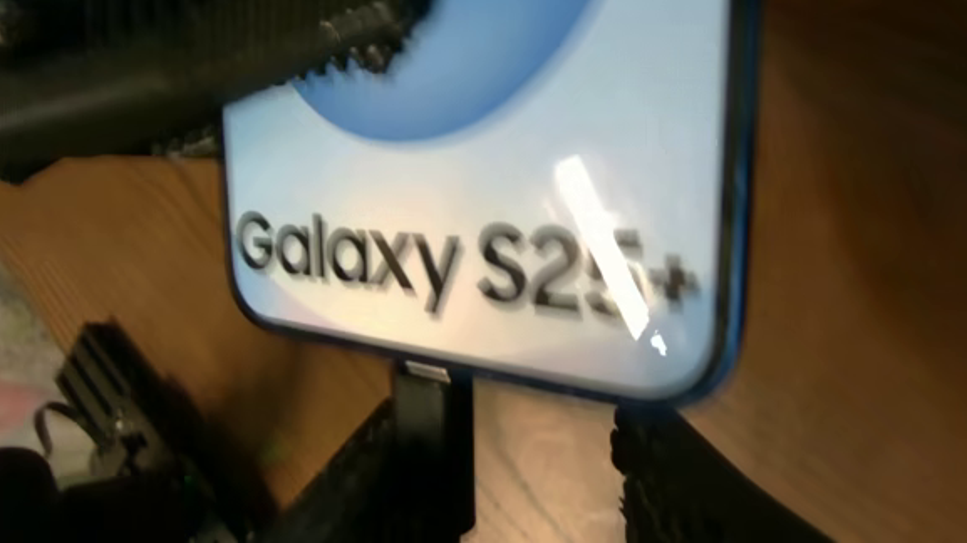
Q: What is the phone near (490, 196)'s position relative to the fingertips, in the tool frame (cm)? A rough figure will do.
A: 0 to the left, then 5 up, then 1 back
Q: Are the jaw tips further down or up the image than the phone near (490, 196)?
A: down
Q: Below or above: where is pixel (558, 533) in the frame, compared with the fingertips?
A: below
